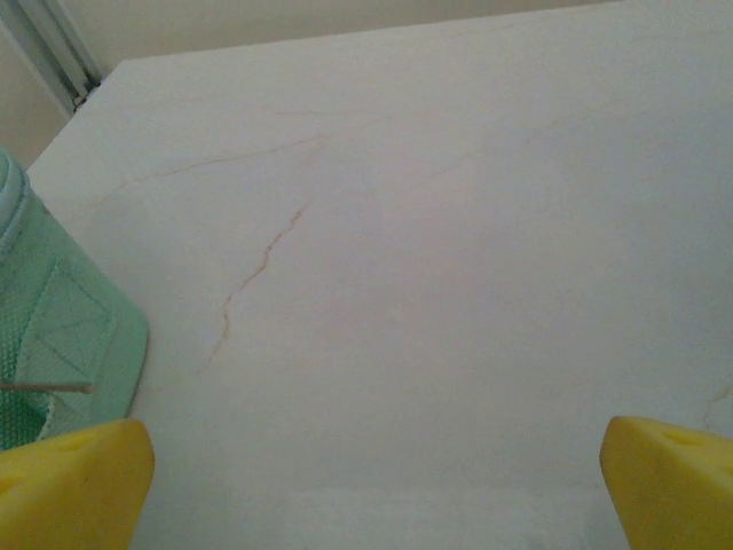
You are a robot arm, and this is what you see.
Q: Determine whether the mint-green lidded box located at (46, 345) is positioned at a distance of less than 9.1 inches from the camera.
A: yes
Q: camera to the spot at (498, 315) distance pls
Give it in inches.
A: 7.1 inches
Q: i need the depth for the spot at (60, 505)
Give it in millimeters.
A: 69 millimeters
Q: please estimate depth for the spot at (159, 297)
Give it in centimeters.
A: 21.3 centimeters
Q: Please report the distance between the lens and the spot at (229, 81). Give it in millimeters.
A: 350 millimeters
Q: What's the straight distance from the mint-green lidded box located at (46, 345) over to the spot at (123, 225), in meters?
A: 0.146 meters
